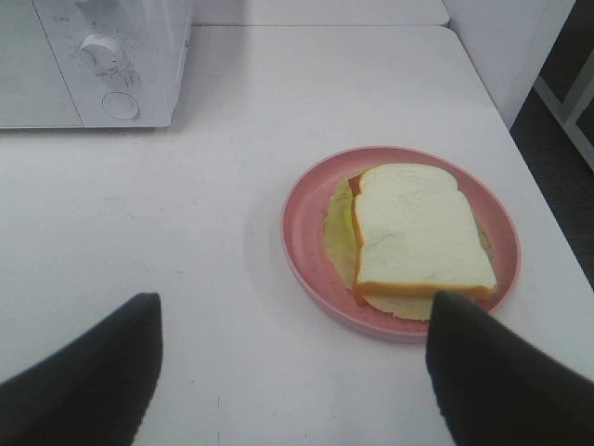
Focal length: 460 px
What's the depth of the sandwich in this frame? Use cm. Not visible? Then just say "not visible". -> 38.7
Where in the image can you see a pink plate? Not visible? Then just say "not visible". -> (299, 232)
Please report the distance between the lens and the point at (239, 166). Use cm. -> 49.8
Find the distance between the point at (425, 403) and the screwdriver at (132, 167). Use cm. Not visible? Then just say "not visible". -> not visible
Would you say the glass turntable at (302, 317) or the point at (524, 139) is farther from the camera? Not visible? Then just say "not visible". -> not visible
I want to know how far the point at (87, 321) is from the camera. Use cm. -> 37.9
